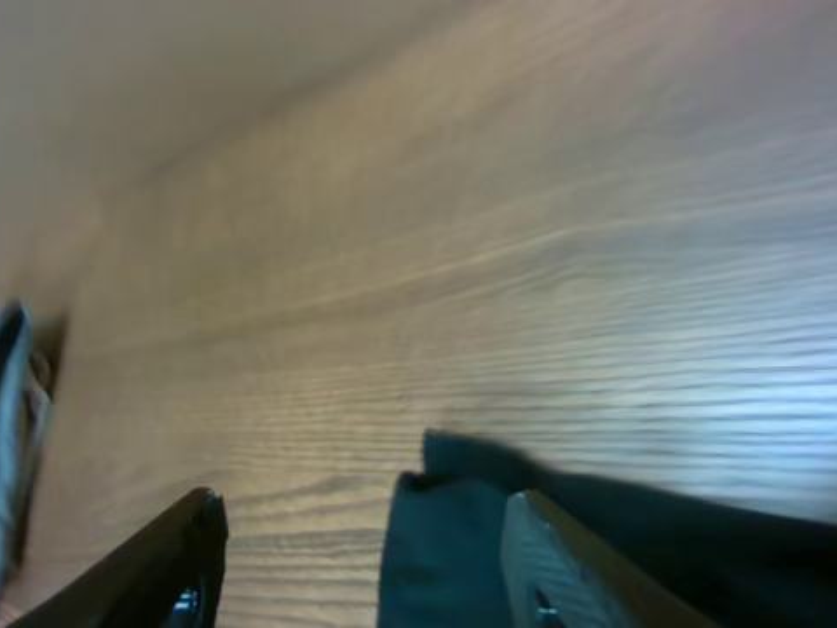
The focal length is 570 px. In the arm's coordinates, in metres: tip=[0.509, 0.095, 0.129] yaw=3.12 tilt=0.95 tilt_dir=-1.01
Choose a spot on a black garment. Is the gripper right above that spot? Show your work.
Black garment: pixel (769, 569)
Spot straight below the gripper: (605, 508)
Error right in the image ≈ 0.046 m
Error up in the image ≈ -0.017 m
Image right, in the arm's axes = (cos(yaw), sin(yaw)) = (cos(3.12), sin(3.12)) = (-1.000, 0.022)
Image up, in the arm's axes = (-sin(yaw), cos(yaw)) = (-0.022, -1.000)
Move = error right * image right + error up * image up = 0.046 * (-1.000, 0.022) + (-0.017) * (-0.022, -1.000) = (-0.046, 0.018) m
Target = tip + move = (0.509, 0.095) + (-0.046, 0.018) = (0.463, 0.113) m
Length of the move = sqrt((-0.046)^2 + 0.018^2) = 0.049 m
Lined up (within 0.02 m)? 0.049 >= 0.02, so no
